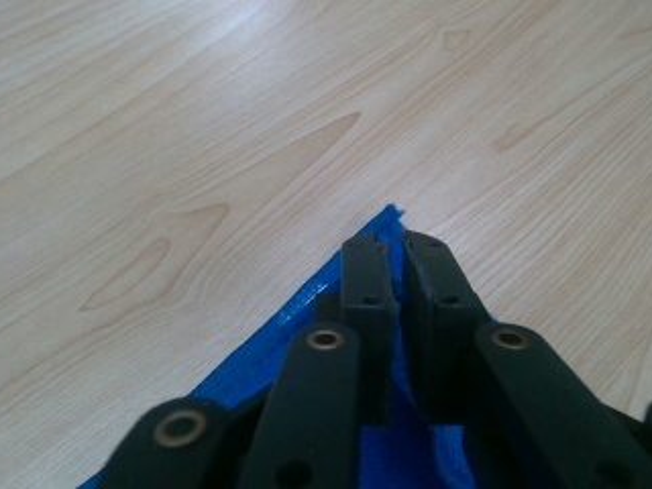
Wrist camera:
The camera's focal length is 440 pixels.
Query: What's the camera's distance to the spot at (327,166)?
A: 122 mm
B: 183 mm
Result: B
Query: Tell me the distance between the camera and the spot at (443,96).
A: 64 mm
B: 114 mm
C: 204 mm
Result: C
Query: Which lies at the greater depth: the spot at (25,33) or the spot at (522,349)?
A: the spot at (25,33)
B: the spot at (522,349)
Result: A
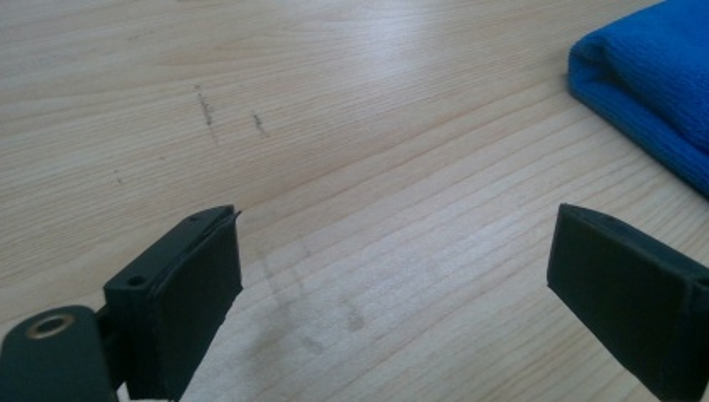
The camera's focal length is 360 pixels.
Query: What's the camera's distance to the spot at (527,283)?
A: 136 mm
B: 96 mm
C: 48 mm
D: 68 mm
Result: A
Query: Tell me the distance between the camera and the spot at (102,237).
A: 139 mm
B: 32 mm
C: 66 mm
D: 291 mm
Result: A
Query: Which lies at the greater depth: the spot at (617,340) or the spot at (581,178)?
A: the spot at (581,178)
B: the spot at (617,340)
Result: A
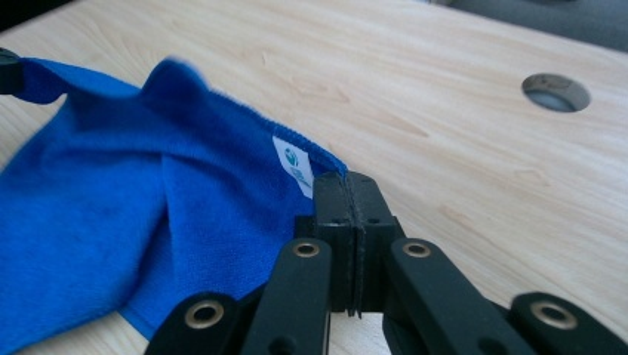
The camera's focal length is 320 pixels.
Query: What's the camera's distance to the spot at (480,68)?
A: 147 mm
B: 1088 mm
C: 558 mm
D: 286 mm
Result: D
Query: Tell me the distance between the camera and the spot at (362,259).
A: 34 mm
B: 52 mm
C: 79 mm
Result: C
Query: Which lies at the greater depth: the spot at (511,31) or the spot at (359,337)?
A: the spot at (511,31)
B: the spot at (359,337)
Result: A
